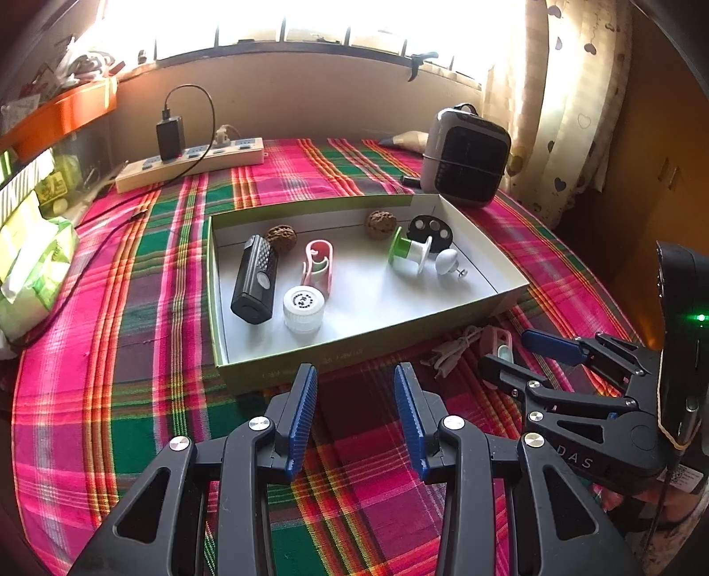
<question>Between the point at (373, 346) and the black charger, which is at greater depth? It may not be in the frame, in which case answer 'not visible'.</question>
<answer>the black charger</answer>
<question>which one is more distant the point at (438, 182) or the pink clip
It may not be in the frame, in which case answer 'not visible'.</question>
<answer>the point at (438, 182)</answer>
